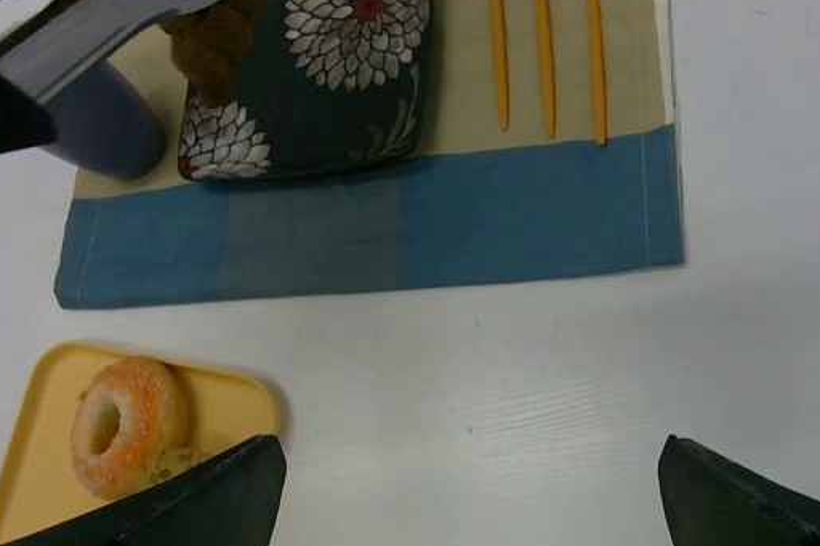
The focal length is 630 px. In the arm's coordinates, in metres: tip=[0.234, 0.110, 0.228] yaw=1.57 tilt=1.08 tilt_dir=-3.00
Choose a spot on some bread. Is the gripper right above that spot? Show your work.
Bread: pixel (218, 36)
Where the gripper would land: (576, 476)
Offset right in the picture ≈ -0.165 m
Offset up in the picture ≈ 0.229 m
Picture right, in the arm's axes = (cos(yaw), sin(yaw)) = (cos(1.57), sin(1.57)) = (0.001, 1.000)
Picture up, in the arm's axes = (-sin(yaw), cos(yaw)) = (-1.000, 0.001)
Move = offset right × picture right + offset up × picture up = -0.165 × (0.001, 1.000) + 0.229 × (-1.000, 0.001) = (-0.229, -0.165) m
New position = tip + move = (0.234, 0.110) + (-0.229, -0.165) = (0.005, -0.055) m
Length of the move = √((-0.229)² + (-0.165)²) = 0.282 m
Lined up (within 0.02 m)? 0.282 ≥ 0.02, so no
